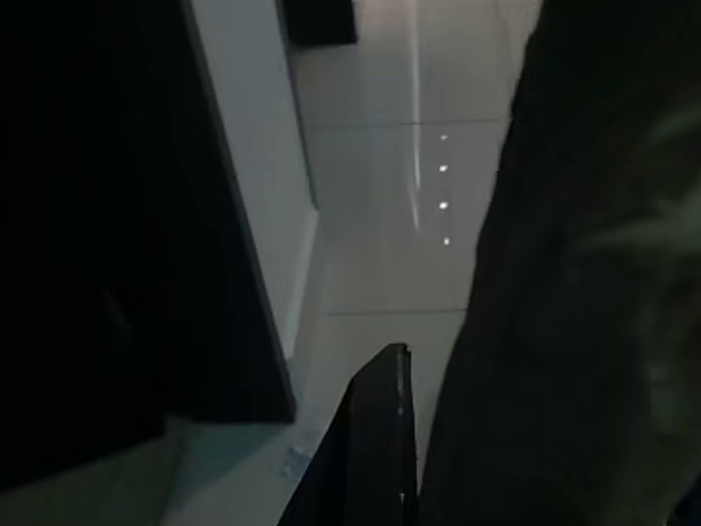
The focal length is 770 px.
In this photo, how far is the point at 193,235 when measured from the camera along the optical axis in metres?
0.894

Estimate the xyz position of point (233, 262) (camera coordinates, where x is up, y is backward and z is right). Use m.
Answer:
(0.000, -0.915, -0.138)

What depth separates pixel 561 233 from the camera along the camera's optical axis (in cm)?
6.1

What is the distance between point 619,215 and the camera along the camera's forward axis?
5.8 centimetres

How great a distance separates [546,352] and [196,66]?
74.8 cm

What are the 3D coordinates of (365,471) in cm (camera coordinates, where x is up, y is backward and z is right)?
(-2.2, -8.1, 0.2)

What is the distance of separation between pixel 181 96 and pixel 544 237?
29.87 inches

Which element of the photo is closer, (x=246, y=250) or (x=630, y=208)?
(x=630, y=208)

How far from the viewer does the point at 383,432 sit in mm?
87

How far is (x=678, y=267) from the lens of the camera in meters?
0.056

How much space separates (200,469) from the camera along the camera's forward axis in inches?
42.56

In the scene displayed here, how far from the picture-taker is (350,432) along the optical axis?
9.0 cm

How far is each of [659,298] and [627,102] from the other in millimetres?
15

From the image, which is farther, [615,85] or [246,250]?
[246,250]

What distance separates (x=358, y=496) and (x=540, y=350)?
0.084 ft

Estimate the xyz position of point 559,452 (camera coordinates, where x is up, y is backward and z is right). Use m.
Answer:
(-0.017, -0.067, 0.019)

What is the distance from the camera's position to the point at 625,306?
0.192ft

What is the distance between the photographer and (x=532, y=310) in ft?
0.211

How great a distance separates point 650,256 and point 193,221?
2.790ft
